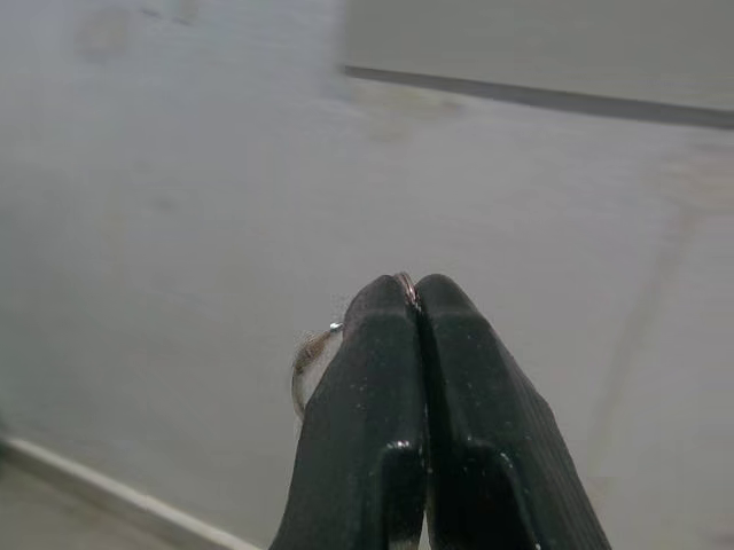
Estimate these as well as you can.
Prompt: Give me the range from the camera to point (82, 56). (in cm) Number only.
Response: 45.0

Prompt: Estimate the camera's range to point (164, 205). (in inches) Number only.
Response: 19.2

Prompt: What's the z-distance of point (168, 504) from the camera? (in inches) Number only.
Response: 30.5

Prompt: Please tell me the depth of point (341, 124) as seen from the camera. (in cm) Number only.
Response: 37.7

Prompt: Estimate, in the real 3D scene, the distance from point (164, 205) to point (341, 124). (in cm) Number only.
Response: 22.8

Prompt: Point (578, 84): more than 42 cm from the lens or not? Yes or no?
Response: No.

